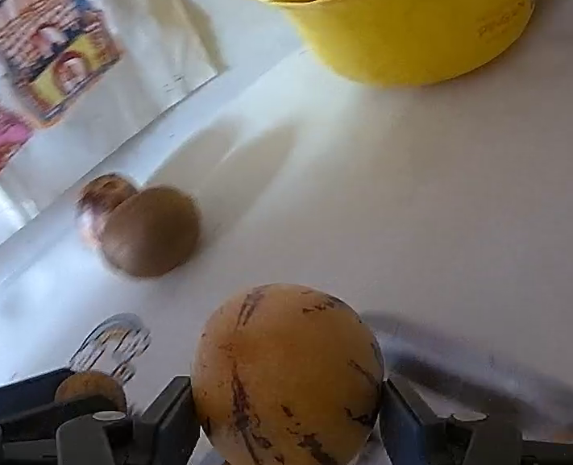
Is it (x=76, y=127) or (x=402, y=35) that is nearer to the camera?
(x=402, y=35)

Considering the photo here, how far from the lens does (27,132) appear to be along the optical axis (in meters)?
0.398

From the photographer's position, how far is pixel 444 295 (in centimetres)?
28.1

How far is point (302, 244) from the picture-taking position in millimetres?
342

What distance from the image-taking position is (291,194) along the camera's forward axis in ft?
1.226

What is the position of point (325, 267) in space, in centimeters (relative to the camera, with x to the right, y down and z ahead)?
(2.1, 1.8, 32.3)

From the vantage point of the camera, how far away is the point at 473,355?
23.7cm

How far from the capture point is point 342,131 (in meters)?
0.395

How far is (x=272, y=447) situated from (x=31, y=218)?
1.171 feet

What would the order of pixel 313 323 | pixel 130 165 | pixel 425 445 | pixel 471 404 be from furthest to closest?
pixel 130 165 > pixel 471 404 > pixel 313 323 > pixel 425 445

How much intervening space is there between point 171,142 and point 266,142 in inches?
3.52

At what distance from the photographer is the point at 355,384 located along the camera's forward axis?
0.408ft

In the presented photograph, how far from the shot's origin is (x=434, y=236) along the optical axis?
1.003 ft

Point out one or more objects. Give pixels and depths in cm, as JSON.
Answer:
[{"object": "bigger striped fruit", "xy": [288, 395], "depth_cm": 11.9}]

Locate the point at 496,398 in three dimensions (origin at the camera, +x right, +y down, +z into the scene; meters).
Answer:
(0.083, 0.065, 0.222)

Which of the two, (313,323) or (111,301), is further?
(111,301)

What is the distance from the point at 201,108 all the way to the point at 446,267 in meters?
0.262

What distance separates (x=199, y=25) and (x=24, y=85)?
14.3 cm
